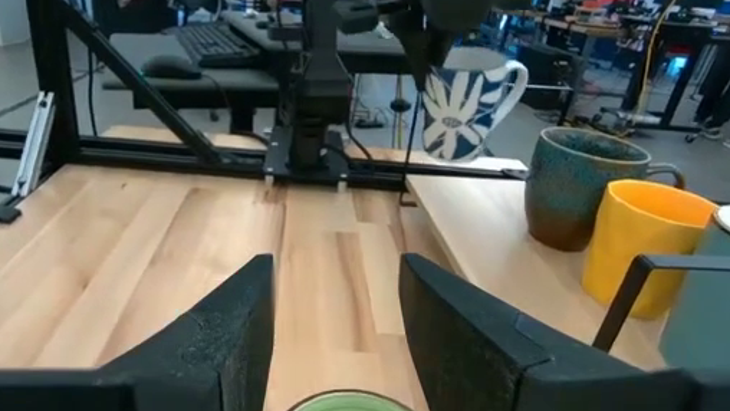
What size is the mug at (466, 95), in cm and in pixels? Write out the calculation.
Real size: about 12.4 cm
Endpoints: (425, 151), (498, 53)
Size in the image = sqrt((498 - 425)^2 + (151 - 53)^2) = 122 px
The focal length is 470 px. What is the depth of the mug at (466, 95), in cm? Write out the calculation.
Distance from the camera = focal length * real size / size in the image = 470 * 12.4 / 122 = 47.8 cm
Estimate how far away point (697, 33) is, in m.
3.432
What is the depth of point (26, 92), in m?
3.453
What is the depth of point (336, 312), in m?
0.450
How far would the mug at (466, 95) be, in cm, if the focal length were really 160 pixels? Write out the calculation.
Distance from the camera = focal length * real size / size in the image = 160 * 12.4 / 122 = 16.3 cm
